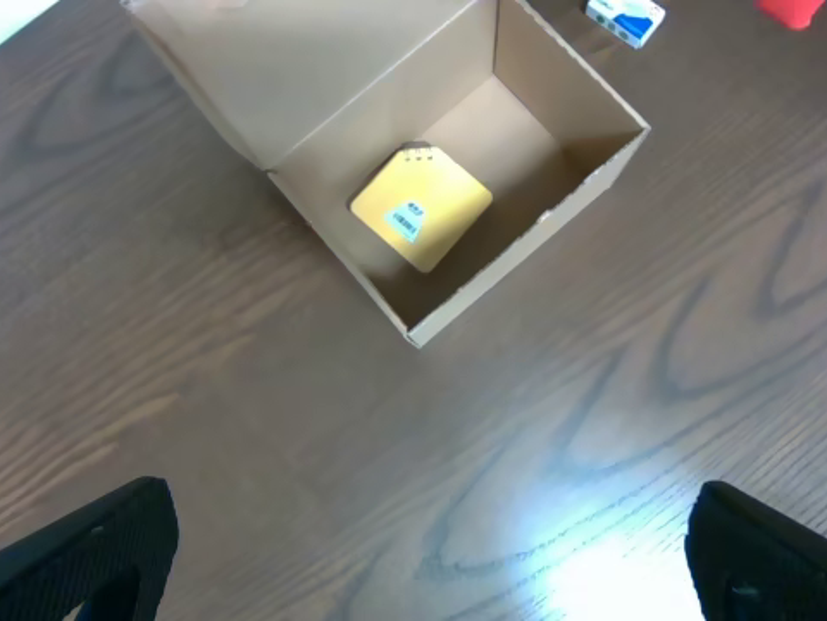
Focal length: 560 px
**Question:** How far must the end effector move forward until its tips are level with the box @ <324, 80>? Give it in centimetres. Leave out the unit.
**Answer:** 30.8

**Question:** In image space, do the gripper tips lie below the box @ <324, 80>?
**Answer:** yes

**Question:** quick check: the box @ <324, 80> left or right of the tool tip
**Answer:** left

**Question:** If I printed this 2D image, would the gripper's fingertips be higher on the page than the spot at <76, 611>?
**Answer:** yes

